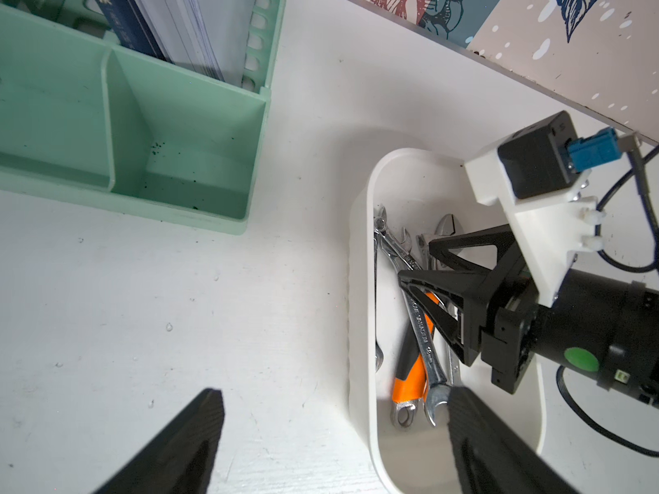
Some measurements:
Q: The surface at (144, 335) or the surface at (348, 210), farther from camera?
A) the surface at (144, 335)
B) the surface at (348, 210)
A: B)
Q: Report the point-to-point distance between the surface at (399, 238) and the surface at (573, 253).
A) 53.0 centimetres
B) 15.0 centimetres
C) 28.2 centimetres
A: B)
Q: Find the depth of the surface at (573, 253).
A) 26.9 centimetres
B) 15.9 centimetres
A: B)
